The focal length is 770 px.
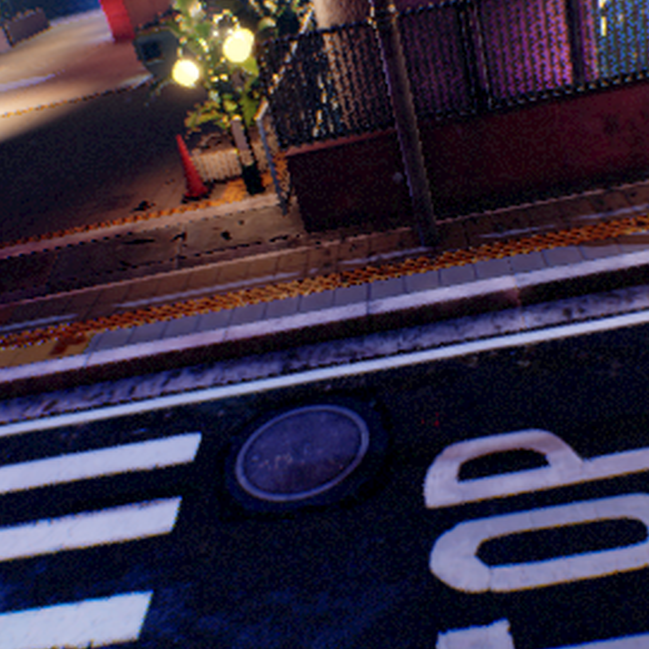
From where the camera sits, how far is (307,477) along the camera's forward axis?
576 cm

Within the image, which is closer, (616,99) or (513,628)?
(513,628)

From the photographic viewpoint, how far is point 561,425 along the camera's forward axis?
5.51m

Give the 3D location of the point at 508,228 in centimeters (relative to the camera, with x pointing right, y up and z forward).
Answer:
(195, 103, 783)

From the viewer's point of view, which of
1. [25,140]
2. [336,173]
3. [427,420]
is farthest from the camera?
[25,140]

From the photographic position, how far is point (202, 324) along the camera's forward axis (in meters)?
7.71

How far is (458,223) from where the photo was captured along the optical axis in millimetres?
8216

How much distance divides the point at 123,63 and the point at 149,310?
16477mm

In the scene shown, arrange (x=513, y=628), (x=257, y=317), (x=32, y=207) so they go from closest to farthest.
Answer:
(x=513, y=628) < (x=257, y=317) < (x=32, y=207)

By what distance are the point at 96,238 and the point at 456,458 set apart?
6.09 m

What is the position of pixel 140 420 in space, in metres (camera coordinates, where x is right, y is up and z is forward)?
(-1.57, -0.79, 6.95)

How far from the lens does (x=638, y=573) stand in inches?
172

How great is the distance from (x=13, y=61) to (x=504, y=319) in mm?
27457

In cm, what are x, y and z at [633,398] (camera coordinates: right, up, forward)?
(227, -52, 554)

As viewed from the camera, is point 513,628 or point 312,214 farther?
point 312,214

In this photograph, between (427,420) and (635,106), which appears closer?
(427,420)

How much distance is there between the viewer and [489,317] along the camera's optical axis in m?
6.88

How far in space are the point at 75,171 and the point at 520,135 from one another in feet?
26.6

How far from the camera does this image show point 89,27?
33496 millimetres

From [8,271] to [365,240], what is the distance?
4.55 m

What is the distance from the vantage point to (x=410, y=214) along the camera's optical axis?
8629 mm

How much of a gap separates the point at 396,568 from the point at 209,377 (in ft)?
9.77

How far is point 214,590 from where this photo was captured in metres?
5.12
